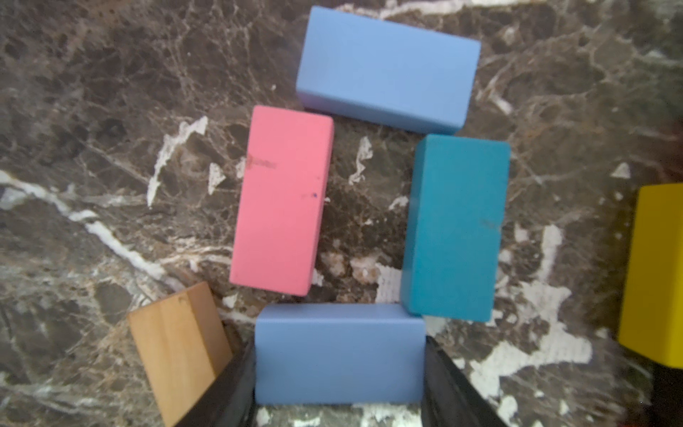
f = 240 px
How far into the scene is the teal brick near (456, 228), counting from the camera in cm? 8.4 cm.
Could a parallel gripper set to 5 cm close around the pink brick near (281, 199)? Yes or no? Yes.
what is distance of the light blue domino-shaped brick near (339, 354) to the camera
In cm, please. 8.4 cm.
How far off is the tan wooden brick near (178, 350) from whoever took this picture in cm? 8.7 cm.
